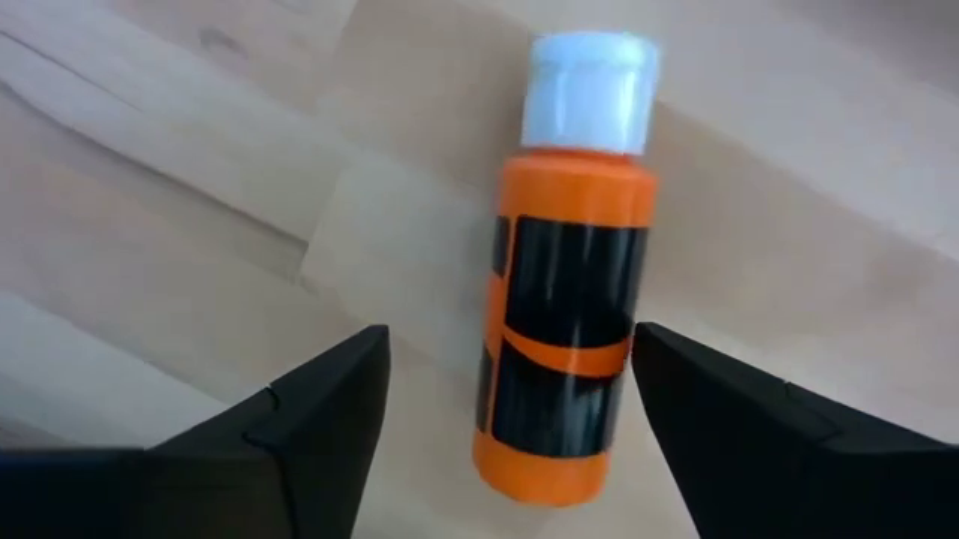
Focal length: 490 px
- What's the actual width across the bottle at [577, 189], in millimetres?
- around 31 millimetres
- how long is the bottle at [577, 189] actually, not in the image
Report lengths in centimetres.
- around 9.9 centimetres
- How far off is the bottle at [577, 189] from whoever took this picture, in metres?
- around 0.096 metres
